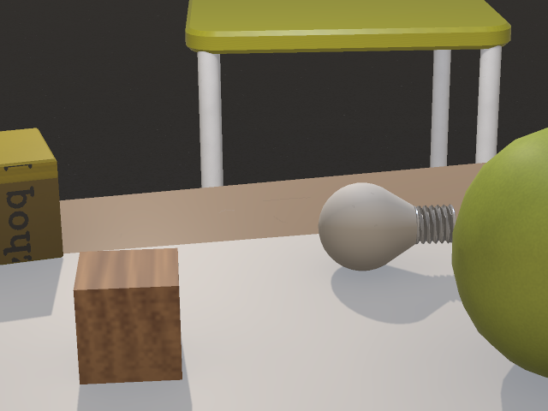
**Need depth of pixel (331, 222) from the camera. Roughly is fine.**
437 mm

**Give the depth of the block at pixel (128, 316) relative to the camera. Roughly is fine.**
365 mm

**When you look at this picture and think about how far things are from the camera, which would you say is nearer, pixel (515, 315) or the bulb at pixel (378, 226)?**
pixel (515, 315)

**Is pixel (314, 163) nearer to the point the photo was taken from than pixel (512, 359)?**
no

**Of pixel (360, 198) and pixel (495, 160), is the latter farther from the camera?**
no

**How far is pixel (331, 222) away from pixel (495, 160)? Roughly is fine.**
89 mm

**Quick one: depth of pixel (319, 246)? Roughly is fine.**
473 mm

